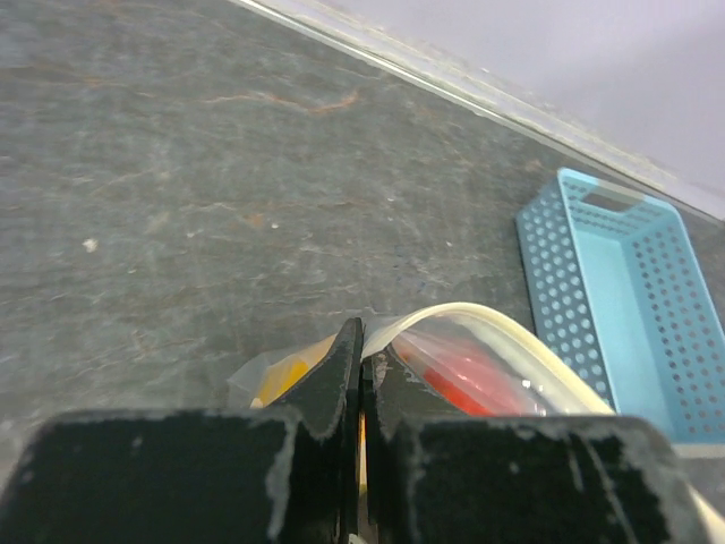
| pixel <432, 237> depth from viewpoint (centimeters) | 47.4 |
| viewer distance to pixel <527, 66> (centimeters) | 59.1 |
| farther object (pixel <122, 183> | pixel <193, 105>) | pixel <193, 105> |
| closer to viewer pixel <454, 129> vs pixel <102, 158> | pixel <102, 158> |
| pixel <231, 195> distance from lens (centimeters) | 39.3 |
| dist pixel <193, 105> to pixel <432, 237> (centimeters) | 26.9 |
